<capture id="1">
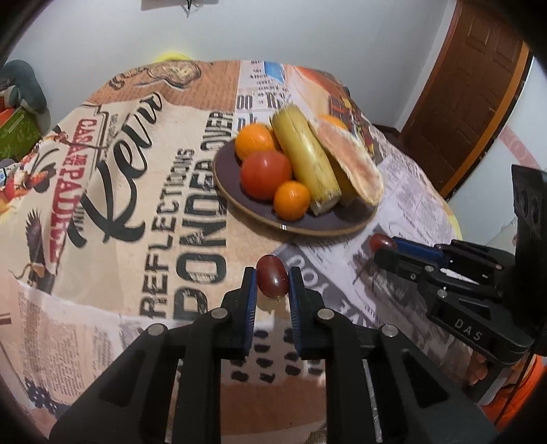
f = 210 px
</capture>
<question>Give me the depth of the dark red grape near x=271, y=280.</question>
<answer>about 0.116 metres</answer>
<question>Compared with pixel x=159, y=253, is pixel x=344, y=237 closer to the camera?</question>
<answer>no</answer>
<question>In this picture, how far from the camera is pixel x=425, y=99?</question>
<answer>about 1.381 metres</answer>
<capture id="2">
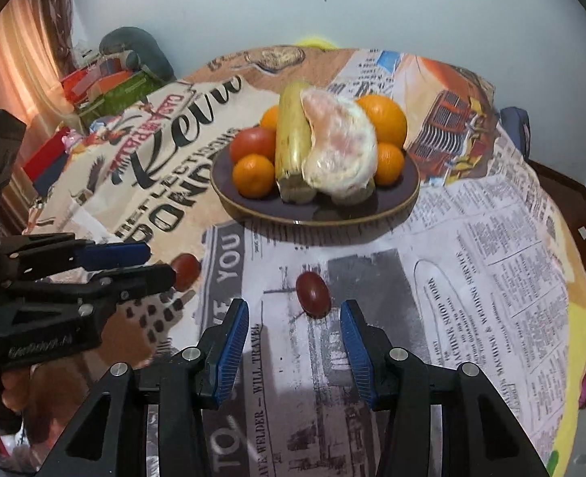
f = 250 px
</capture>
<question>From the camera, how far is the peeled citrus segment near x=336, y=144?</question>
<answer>about 0.153 metres</answer>
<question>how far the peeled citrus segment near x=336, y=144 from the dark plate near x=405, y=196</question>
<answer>about 0.073 metres</answer>
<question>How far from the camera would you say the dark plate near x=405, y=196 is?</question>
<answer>about 0.182 metres</answer>
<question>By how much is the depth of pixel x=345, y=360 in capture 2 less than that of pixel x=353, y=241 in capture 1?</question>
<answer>0.078 metres</answer>
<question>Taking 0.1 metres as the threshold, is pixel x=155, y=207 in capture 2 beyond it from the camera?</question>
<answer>yes</answer>
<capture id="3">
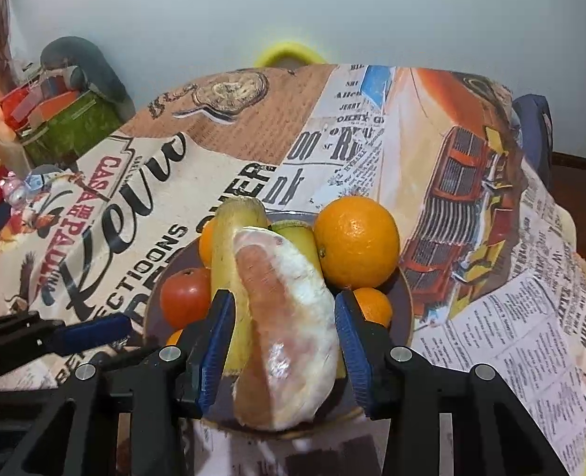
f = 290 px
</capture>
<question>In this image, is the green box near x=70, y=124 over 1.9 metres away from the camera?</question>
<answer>no</answer>
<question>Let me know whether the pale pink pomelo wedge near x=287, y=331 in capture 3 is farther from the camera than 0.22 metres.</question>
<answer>no</answer>
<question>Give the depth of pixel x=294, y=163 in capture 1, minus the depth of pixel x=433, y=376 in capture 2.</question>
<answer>0.129 metres</answer>
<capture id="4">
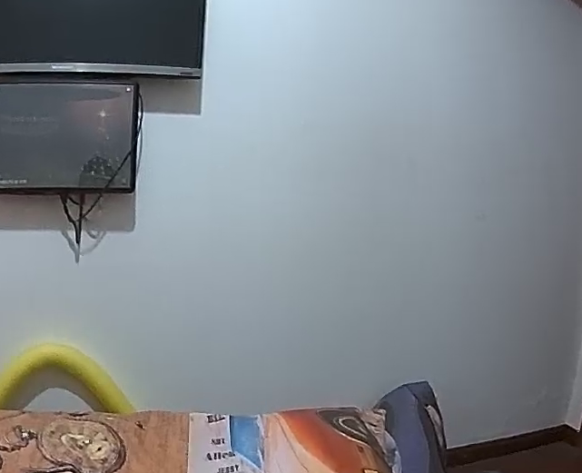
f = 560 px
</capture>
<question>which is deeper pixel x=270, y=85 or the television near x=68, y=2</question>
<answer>pixel x=270, y=85</answer>
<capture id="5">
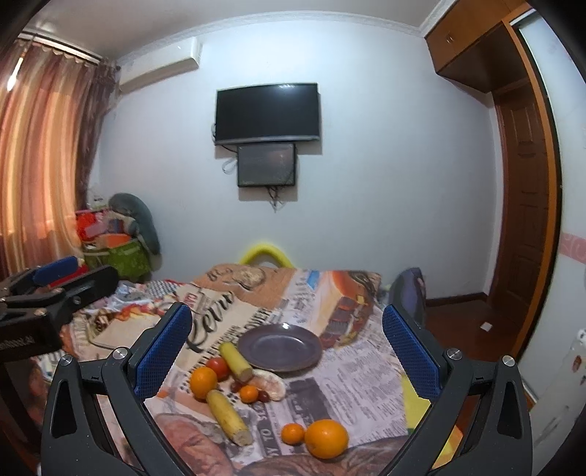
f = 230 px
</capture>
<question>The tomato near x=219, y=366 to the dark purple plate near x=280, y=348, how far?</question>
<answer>about 0.165 metres</answer>
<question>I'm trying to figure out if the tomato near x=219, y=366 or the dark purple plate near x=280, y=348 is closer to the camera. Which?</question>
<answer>the tomato</answer>
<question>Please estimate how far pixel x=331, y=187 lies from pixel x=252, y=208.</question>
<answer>about 0.571 metres</answer>
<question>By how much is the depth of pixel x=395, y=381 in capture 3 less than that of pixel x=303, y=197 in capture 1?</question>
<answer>0.108 metres</answer>
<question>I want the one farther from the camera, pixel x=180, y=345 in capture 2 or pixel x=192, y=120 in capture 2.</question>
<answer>pixel x=192, y=120 in capture 2</answer>
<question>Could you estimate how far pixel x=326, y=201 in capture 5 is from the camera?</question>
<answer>about 1.533 metres</answer>
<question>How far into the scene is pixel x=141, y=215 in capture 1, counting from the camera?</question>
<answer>about 0.173 metres</answer>
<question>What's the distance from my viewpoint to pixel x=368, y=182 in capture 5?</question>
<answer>about 1.481 metres</answer>
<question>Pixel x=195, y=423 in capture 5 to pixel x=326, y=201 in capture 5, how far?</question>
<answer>about 1.464 metres</answer>
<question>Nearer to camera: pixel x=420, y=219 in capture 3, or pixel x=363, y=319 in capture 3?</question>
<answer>pixel x=363, y=319 in capture 3</answer>
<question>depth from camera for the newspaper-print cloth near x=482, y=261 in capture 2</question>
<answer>about 0.152 metres</answer>
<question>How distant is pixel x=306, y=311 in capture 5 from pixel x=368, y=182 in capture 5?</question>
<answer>about 1.158 metres</answer>
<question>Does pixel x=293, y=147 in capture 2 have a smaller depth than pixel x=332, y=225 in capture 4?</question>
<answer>yes</answer>
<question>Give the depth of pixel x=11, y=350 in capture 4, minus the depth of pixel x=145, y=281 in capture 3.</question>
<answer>1.117 metres</answer>
